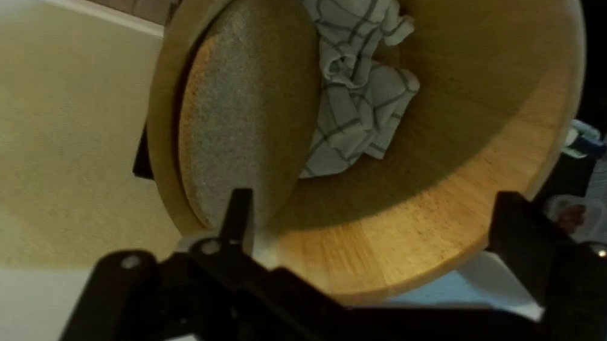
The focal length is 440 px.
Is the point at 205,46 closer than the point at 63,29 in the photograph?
Yes

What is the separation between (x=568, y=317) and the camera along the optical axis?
87 mm

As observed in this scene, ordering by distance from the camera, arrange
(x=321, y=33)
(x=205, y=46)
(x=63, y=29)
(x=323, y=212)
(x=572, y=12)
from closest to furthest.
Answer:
(x=205, y=46)
(x=572, y=12)
(x=321, y=33)
(x=323, y=212)
(x=63, y=29)

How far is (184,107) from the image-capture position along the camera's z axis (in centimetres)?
24.5

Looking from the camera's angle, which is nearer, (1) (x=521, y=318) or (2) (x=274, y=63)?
(1) (x=521, y=318)

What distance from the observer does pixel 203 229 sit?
0.30 metres

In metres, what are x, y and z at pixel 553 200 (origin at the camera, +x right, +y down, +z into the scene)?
(0.324, 0.038, 0.588)

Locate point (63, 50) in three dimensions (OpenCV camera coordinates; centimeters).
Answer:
(-37.1, -18.6, 66.9)

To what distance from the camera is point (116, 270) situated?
102mm

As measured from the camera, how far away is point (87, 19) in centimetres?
88.3

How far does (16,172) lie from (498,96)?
409 mm

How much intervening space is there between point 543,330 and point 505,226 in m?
0.08

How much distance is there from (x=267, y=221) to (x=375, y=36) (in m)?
0.18

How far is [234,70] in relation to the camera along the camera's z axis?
267 millimetres

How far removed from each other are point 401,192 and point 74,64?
0.51 m

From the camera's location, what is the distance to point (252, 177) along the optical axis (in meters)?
0.33

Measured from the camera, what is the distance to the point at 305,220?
0.40 metres
